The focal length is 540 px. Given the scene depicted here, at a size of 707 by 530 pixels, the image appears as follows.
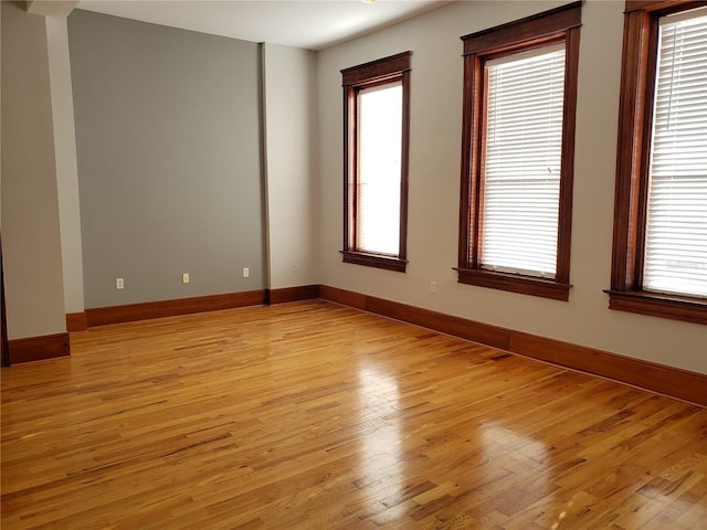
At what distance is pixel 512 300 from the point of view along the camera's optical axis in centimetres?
446

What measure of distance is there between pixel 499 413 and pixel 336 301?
3.46m

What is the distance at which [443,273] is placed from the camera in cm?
506

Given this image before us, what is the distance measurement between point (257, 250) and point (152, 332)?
1.66m

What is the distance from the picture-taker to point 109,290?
5.38 m

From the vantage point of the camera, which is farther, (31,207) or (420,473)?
(31,207)

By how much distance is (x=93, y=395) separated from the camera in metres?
3.54

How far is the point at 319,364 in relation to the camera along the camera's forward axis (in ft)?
13.7

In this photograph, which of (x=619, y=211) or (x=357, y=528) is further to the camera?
(x=619, y=211)

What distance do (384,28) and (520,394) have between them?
12.6 ft

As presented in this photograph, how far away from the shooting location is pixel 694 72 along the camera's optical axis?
332 centimetres

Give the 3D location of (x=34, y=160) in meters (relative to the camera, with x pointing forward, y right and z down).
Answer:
(4.10, -2.41, -0.79)

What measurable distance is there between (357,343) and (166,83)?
331 centimetres

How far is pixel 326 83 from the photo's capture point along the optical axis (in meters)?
6.36

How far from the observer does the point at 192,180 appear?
5.81 meters

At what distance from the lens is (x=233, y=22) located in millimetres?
5340

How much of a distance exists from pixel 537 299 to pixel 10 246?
4044 mm

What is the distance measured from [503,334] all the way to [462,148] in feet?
5.37

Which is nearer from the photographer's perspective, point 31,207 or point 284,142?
point 31,207

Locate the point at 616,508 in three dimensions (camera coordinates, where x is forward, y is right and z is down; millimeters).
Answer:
(2254, 1094, 1012)

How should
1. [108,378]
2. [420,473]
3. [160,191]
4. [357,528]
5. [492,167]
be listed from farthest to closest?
[160,191] → [492,167] → [108,378] → [420,473] → [357,528]

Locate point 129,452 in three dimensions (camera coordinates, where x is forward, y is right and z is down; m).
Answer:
(2.76, -1.14, 0.95)

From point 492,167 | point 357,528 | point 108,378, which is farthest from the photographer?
point 492,167
